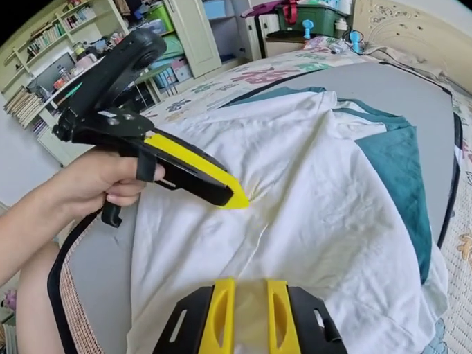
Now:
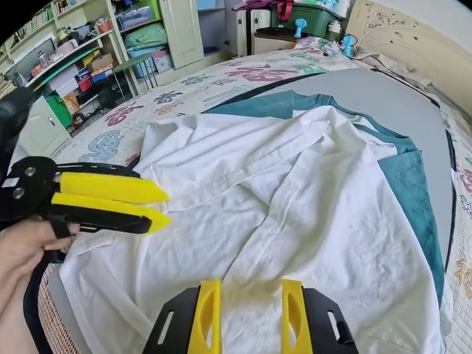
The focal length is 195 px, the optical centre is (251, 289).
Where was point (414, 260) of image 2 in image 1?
[386, 225]
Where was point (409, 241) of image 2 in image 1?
[381, 207]
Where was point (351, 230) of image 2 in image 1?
[312, 199]
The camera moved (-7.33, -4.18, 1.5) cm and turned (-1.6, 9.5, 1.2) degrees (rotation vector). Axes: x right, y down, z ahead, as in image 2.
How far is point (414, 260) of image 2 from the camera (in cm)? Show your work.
Match in image 1: (386, 225)
Lens distortion: too large to triangulate
Estimated depth ≈ 17.4 cm
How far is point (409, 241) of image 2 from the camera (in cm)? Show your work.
Match in image 1: (381, 207)
Lens distortion: too large to triangulate
Estimated depth ≈ 18.0 cm
